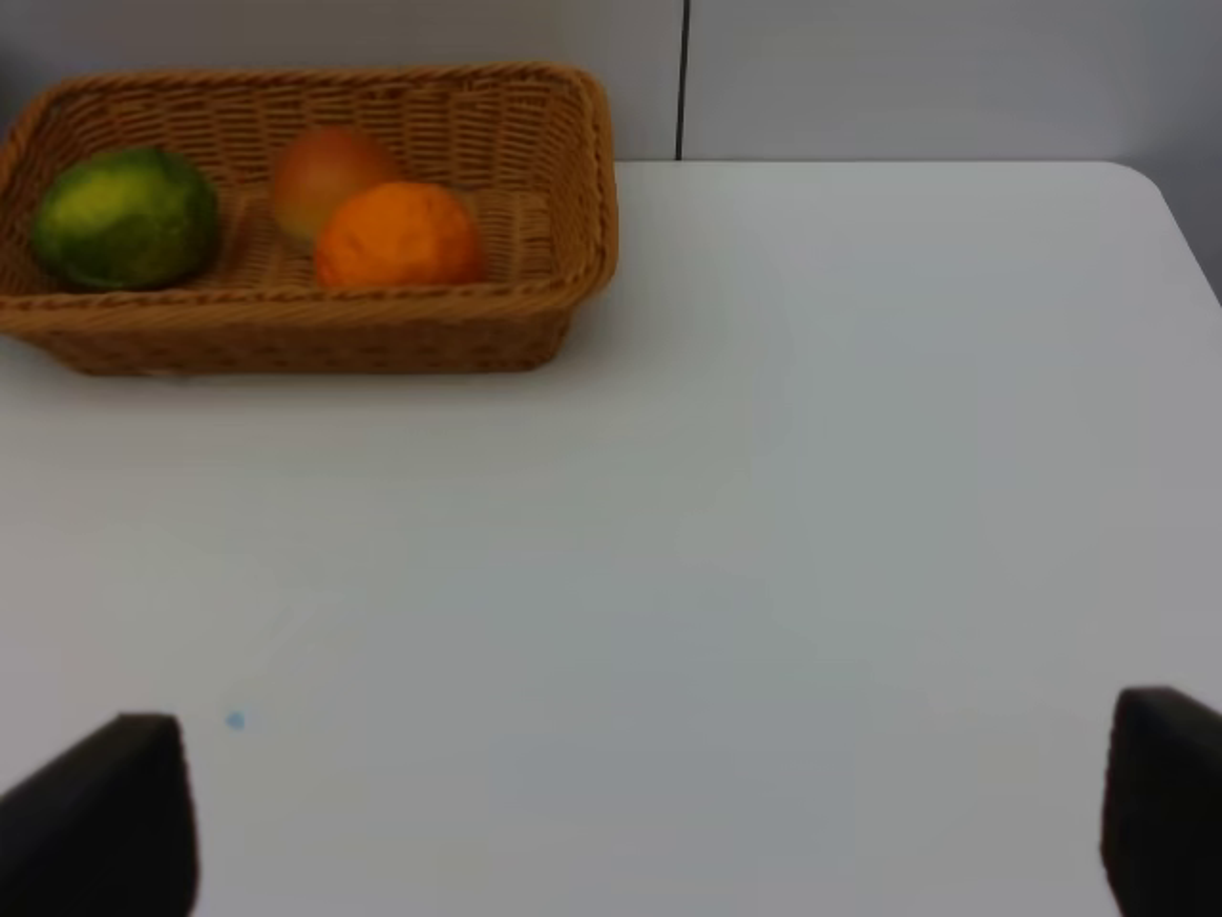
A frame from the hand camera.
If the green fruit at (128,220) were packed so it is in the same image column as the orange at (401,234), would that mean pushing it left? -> no
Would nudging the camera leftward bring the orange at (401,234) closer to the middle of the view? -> yes
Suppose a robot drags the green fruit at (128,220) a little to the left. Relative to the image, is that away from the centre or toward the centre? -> away from the centre
